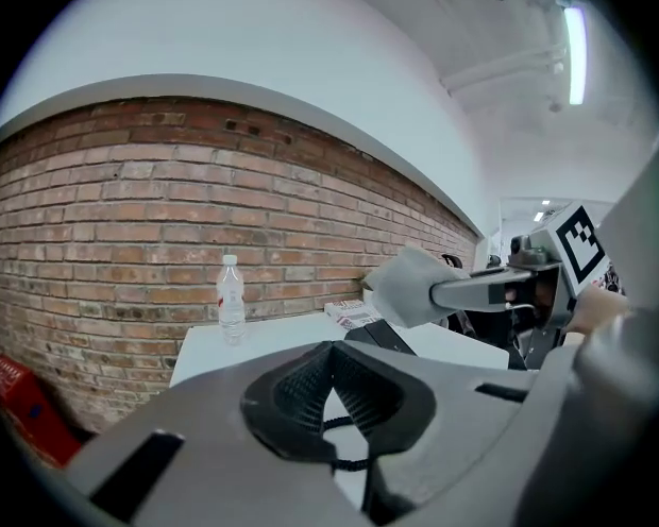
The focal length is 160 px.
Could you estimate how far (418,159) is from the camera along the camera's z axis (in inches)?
25.63

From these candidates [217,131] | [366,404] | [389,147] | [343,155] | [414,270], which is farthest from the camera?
[343,155]

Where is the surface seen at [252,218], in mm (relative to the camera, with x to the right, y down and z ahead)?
(-237, -139, 457)

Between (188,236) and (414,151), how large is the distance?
3.154 feet

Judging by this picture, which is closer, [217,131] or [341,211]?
[217,131]

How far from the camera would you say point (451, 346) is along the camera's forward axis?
15.53 inches

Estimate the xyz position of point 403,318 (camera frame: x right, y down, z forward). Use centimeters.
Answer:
(9.2, 6.8, 18.5)

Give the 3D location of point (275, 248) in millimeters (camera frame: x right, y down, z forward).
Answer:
(-175, -51, 509)

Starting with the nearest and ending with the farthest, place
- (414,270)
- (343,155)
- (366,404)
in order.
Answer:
(366,404)
(414,270)
(343,155)

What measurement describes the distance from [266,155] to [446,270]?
22.48 inches

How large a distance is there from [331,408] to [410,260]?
0.896ft

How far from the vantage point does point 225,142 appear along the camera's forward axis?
1.222 feet

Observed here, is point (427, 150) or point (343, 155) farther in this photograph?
point (427, 150)

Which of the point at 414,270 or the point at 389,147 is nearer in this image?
the point at 414,270

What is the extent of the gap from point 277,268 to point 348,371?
0.474 metres

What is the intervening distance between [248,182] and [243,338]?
457 millimetres

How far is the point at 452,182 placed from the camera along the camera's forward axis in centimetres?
91.9

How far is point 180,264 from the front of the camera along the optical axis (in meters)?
0.360

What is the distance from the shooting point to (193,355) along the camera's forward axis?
27.8cm

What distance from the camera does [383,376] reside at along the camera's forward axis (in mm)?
63

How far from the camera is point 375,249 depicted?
0.757 meters

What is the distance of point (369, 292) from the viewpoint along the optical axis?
658 millimetres

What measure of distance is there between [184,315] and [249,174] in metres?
0.475
